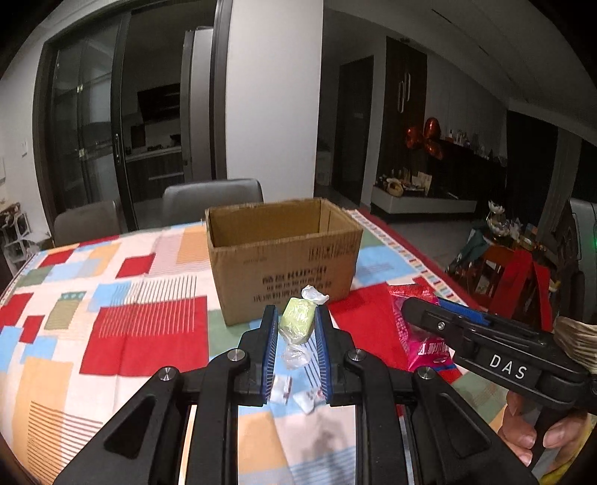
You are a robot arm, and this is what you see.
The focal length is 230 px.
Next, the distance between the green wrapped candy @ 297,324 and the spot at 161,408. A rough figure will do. 85 mm
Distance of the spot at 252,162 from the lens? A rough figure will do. 1358 mm
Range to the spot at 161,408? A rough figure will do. 46 mm
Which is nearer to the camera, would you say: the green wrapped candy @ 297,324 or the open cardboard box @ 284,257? the green wrapped candy
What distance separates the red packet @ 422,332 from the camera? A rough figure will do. 139 mm
